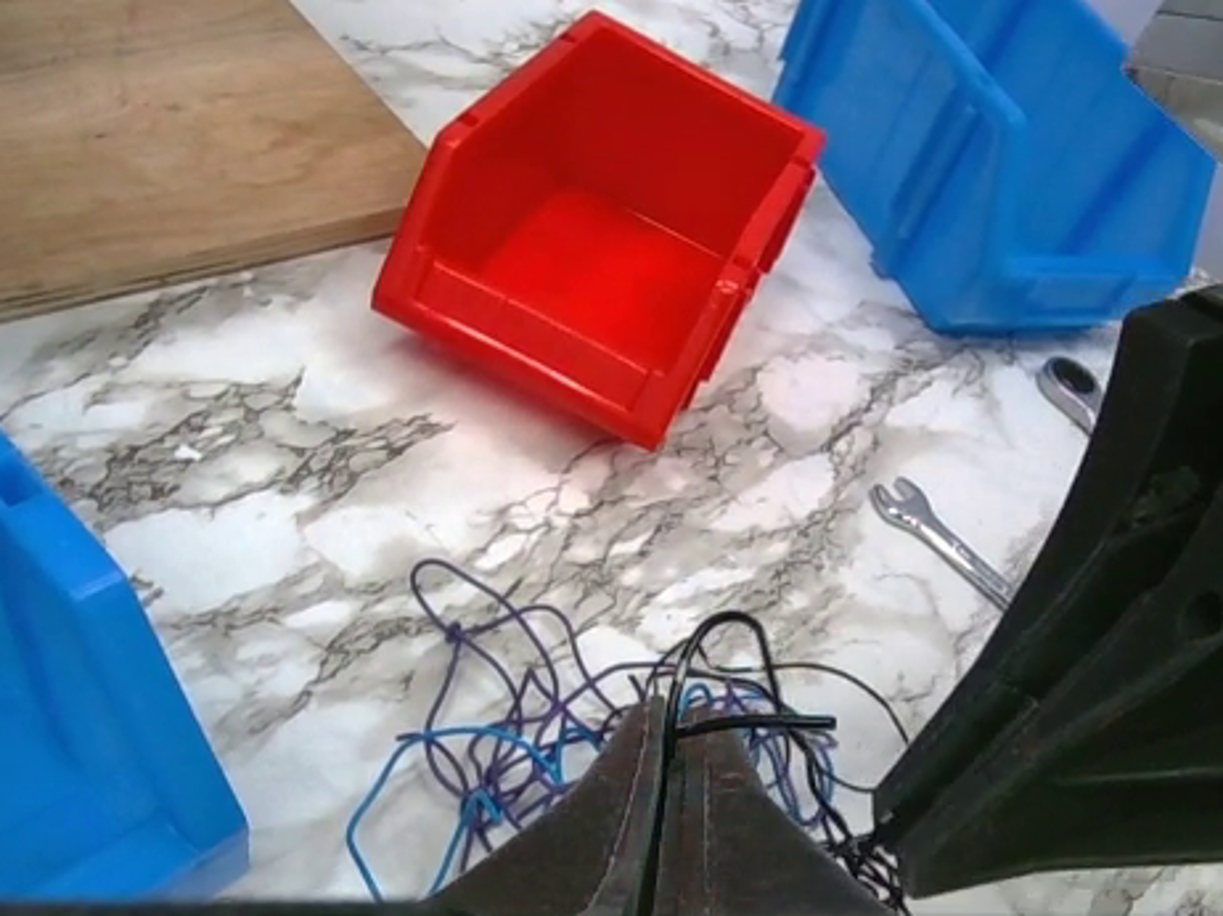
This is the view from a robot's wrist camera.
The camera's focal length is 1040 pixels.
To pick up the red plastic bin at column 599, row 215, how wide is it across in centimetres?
Around 12.4 cm.

